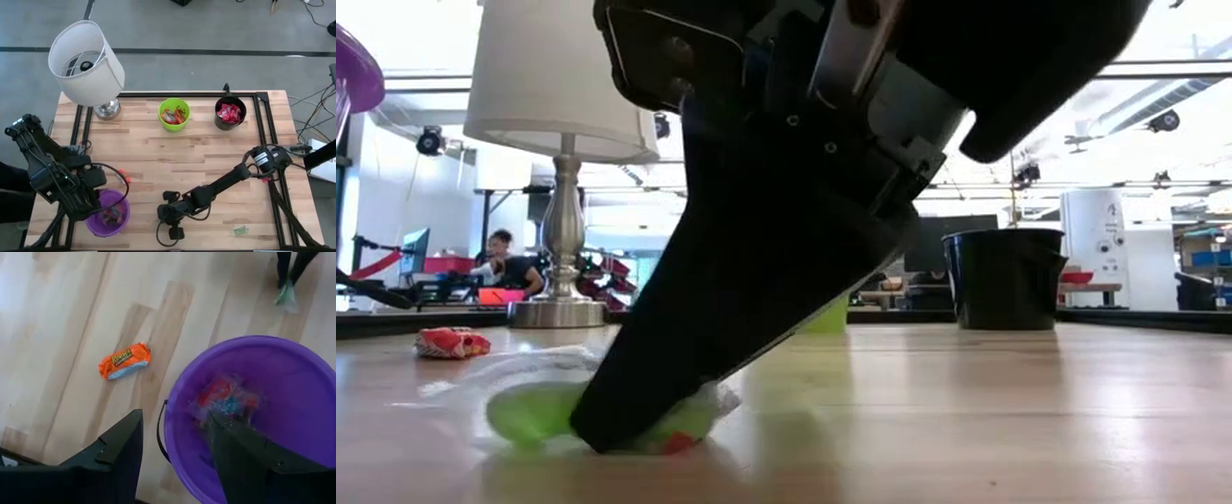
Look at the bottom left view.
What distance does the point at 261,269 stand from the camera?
1.122ft

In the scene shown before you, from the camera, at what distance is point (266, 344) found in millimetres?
208

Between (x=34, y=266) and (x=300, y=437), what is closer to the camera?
(x=300, y=437)

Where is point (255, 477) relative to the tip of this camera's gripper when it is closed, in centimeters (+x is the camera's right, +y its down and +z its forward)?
(2.1, 0.9, -4.4)

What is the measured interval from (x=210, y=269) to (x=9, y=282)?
0.316 metres

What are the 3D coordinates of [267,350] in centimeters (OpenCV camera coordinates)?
(9.3, -2.6, 21.8)

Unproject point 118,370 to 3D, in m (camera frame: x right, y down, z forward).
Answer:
(-0.074, -0.011, 0.329)

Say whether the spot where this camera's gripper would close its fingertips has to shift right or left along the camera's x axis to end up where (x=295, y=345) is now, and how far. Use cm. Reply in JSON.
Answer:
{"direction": "right", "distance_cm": 10.9}

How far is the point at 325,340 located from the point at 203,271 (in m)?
0.204

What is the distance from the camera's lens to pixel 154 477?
339 mm

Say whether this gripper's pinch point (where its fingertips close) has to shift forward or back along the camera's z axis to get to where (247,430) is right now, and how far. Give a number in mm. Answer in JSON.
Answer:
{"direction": "back", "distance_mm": 26}

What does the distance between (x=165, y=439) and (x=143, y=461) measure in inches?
6.06

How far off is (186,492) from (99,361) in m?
0.237

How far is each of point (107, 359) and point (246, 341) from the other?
0.201 meters

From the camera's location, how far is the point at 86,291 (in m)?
0.344

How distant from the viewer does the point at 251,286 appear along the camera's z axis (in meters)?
0.342

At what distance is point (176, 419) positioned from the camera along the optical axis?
0.216 m

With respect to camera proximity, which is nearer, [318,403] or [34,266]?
[318,403]

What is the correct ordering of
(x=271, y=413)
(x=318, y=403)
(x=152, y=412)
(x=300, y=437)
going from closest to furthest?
(x=318, y=403) < (x=300, y=437) < (x=271, y=413) < (x=152, y=412)

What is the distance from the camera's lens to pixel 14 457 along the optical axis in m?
0.331

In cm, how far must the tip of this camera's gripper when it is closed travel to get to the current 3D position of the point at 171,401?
9.2

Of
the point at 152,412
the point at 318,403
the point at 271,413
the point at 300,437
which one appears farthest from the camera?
the point at 152,412

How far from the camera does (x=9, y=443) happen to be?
1.120 feet

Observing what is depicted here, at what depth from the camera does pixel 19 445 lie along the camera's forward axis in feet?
1.119

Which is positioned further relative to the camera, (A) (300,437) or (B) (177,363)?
(B) (177,363)

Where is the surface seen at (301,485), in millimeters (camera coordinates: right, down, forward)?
(28, 23, 49)

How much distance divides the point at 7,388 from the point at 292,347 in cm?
39.2
